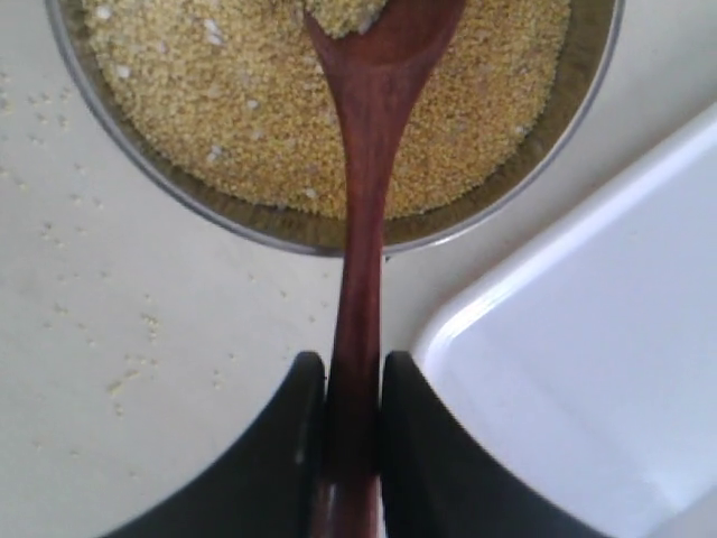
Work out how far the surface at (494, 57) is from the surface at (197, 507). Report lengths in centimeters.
It's about 13.7 cm.
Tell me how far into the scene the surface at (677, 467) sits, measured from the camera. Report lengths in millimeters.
About 266 mm from the camera.
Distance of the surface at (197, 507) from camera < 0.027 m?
nope
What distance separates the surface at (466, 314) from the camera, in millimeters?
Close to 222 mm.
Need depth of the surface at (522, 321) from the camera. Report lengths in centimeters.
23.2 cm from the camera.
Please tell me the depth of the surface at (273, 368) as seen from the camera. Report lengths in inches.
Its depth is about 8.5 in.
